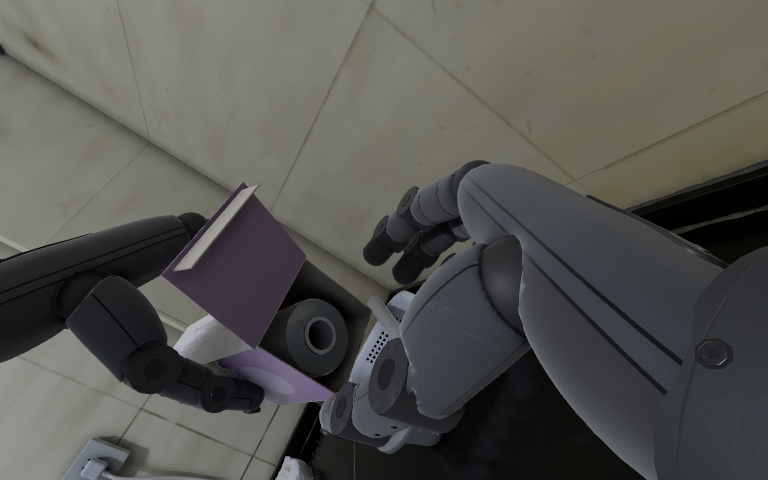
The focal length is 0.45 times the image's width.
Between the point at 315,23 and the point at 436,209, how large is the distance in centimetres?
34.3

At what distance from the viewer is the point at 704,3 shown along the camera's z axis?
255mm

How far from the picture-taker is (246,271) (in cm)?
16.5

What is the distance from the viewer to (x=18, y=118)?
70.8 centimetres

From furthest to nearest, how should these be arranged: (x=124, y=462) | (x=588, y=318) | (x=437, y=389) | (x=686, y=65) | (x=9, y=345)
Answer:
(x=124, y=462)
(x=686, y=65)
(x=9, y=345)
(x=437, y=389)
(x=588, y=318)

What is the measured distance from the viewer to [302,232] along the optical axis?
0.88 metres

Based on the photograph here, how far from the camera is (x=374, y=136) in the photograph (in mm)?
501

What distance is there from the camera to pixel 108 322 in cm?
15.8

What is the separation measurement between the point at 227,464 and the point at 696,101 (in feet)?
3.72

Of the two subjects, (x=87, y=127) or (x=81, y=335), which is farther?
(x=87, y=127)

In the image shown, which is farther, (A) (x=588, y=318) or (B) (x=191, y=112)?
(B) (x=191, y=112)

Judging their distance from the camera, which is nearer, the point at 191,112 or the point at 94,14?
the point at 94,14

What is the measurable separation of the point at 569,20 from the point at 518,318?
31.8 centimetres

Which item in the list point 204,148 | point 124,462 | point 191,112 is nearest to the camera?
point 191,112

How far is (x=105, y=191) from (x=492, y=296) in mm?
898

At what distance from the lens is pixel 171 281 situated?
0.443ft

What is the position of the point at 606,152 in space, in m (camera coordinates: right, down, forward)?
(0.237, -0.093, 0.381)

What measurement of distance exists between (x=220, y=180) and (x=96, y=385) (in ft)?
1.86

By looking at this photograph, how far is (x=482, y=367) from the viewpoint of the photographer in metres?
0.09

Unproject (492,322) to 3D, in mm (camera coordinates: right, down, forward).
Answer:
(25, 19, 83)

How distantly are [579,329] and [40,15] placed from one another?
0.87 metres

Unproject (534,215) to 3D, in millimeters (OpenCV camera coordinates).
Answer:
(36, -6, 85)

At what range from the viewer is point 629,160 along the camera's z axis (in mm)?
378
